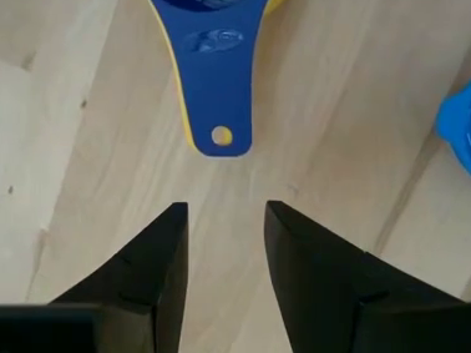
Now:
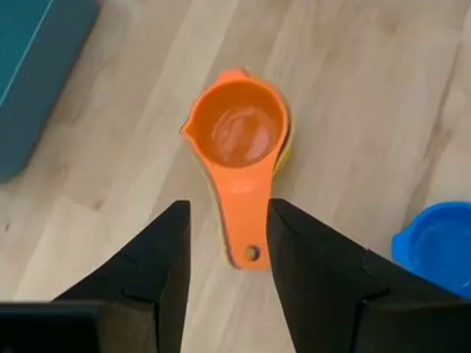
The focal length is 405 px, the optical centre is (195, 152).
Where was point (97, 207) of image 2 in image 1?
[27, 65]
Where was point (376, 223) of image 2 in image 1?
[416, 80]
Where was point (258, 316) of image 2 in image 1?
[240, 202]
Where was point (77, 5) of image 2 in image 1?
out of view
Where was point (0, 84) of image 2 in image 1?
out of view
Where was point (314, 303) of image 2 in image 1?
on the gripper
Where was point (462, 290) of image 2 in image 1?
out of view
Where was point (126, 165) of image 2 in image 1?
[58, 2]
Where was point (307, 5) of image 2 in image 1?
out of view
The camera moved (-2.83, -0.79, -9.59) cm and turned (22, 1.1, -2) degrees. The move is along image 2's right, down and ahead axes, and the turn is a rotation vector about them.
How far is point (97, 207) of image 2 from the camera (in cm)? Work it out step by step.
Match in image 1: (27, 65)
Lens distortion: small
With the camera's turn undone = (27, 65) rotated by (-22, -1.1, 2) degrees = (20, 216)
Disparity in x = 20 - 97 = -77 px
Pixels from centre = 20 - 195 = -175 px
Depth = (focal length × move right - pixels from centre × move ahead) / disparity = (405 × (-2.83) - (-175) × (-9.59)) / (-77) = (-1146.15 - 1678.25) / (-77) = -2824.4 / (-77) = 36.7 cm
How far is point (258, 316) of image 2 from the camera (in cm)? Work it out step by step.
Match in image 1: (240, 202)
Lens distortion: small
With the camera's turn undone = (240, 202) rotated by (-22, -1.1, 2) degrees = (233, 378)
Disparity in y = 378 - 316 = 62 px
Pixels from centre = 378 - 152 = 226 px
Depth = (focal length × move down - pixels from centre × move ahead) / disparity = (405 × (-0.79) - 226 × (-9.59)) / 62 = (-319.95 - (-2167.34)) / 62 = 1847.39 / 62 = 29.8 cm
